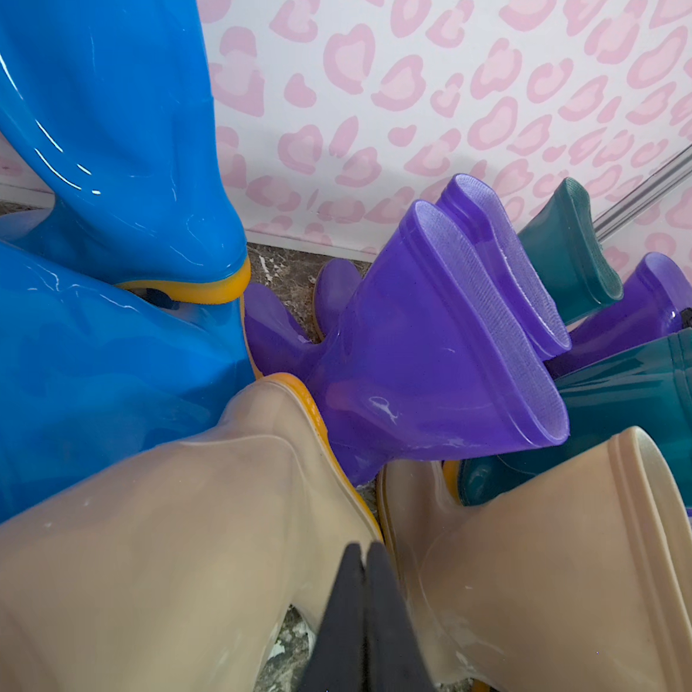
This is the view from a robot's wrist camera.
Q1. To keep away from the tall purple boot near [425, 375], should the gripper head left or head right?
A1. left

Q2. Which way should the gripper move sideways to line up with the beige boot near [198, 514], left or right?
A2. left

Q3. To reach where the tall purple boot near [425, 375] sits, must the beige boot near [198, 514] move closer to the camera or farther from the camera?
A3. farther

